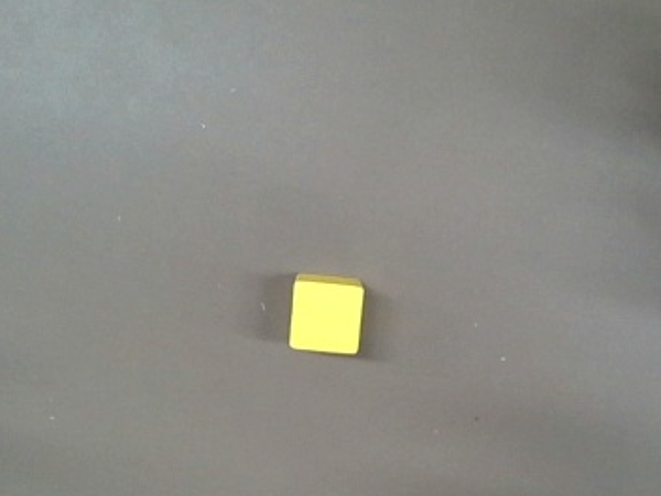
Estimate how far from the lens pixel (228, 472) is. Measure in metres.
0.578

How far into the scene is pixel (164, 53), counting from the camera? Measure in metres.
0.553

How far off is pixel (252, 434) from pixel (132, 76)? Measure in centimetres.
29.0

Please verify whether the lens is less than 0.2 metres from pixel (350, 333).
No.

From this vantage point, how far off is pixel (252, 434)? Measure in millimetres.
575

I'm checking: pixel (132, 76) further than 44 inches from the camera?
No.

